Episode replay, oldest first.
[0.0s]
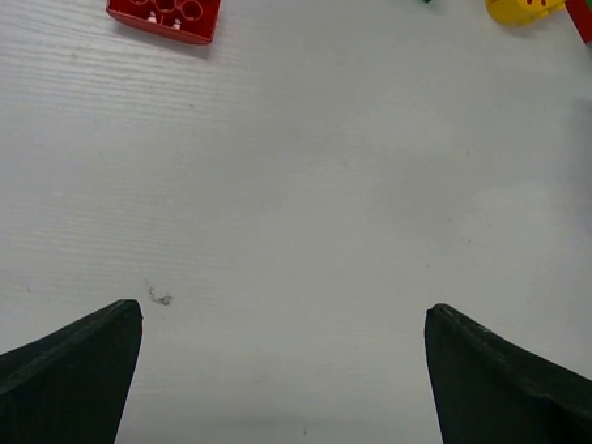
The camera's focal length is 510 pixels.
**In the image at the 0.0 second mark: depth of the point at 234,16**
34.5 cm

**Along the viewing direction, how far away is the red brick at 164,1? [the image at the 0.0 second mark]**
32.3 cm

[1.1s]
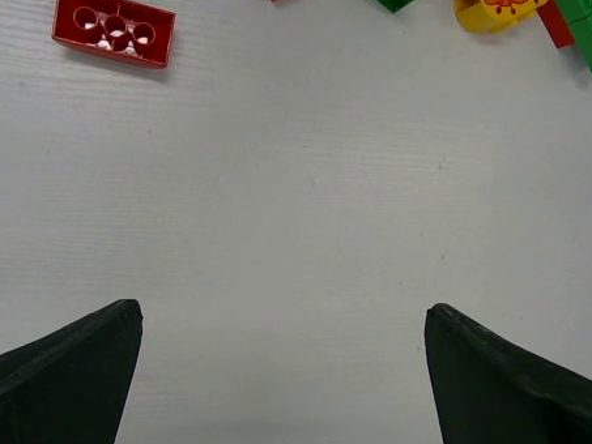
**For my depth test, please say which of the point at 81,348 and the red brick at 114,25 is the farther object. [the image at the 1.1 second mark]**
the red brick at 114,25

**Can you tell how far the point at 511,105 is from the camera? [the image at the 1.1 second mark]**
39.6 cm

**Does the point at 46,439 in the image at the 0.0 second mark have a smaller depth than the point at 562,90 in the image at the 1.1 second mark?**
yes

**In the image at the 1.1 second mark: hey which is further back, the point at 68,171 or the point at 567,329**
the point at 567,329

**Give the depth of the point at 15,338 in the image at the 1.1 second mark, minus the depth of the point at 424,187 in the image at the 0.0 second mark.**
-7.3 cm

